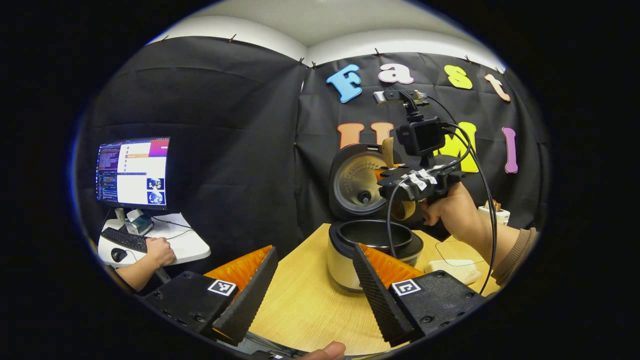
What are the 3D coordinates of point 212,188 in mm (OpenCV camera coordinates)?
(-542, 39, 674)

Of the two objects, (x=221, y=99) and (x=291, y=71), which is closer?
(x=221, y=99)

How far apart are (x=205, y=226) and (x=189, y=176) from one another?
0.303 m

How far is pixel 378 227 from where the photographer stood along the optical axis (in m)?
0.413

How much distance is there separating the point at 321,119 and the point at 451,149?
0.757 m

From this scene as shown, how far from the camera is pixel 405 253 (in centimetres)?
24.8

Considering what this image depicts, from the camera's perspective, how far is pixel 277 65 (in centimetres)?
77.7

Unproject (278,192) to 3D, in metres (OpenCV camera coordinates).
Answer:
(-0.233, 0.070, 0.892)

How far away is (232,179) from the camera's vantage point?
74.4cm

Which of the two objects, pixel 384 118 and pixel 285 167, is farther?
pixel 285 167

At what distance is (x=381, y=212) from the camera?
0.457 metres

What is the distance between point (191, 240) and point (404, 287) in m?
0.607

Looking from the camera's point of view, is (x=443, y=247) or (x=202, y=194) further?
(x=202, y=194)

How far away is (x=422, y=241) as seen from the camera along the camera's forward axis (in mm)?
288

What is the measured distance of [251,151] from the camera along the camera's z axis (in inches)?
31.28

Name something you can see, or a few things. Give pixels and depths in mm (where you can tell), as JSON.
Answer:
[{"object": "keyboard", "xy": [122, 235]}, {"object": "lit monitor", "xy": [132, 173]}, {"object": "person", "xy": [150, 255]}, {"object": "rice cooker", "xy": [372, 239]}, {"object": "small desk", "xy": [177, 239]}, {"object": "wooden table", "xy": [305, 300], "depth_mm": 257}]

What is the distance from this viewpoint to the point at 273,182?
0.874 meters

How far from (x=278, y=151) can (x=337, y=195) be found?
23.13 inches
